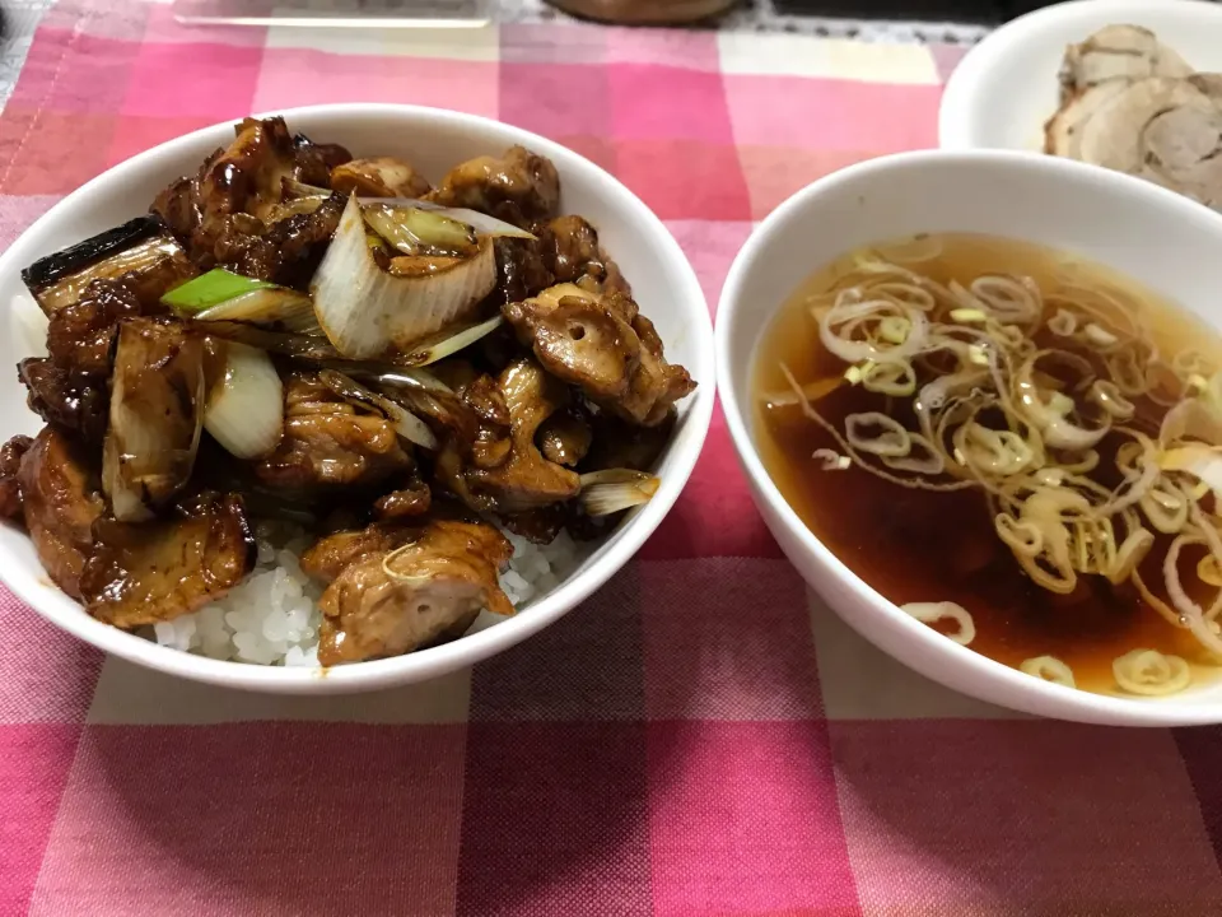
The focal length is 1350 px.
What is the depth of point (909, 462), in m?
0.36
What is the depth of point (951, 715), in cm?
32.2
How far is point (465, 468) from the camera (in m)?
0.29
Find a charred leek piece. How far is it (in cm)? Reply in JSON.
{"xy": [153, 418], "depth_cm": 26.9}
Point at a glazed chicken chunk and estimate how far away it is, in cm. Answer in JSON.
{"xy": [406, 589], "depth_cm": 27.0}
